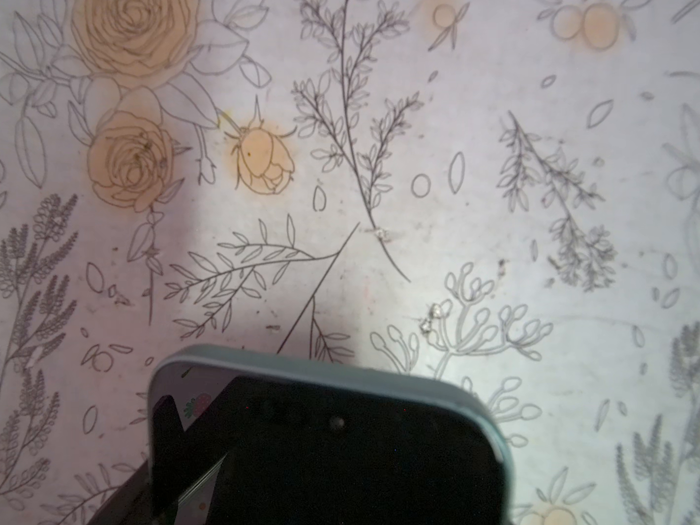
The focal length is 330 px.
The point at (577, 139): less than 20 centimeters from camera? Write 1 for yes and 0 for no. 1
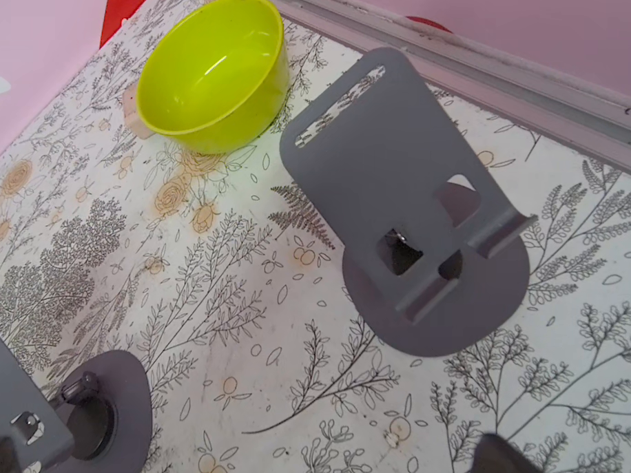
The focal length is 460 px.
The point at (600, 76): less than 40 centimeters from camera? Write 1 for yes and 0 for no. 1
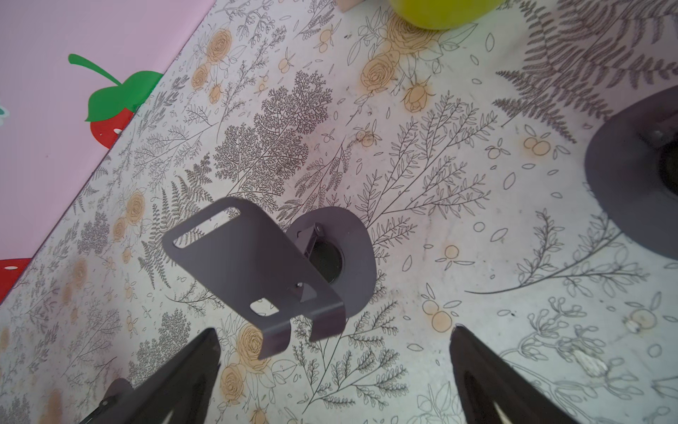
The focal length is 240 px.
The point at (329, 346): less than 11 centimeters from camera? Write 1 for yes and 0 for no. 0
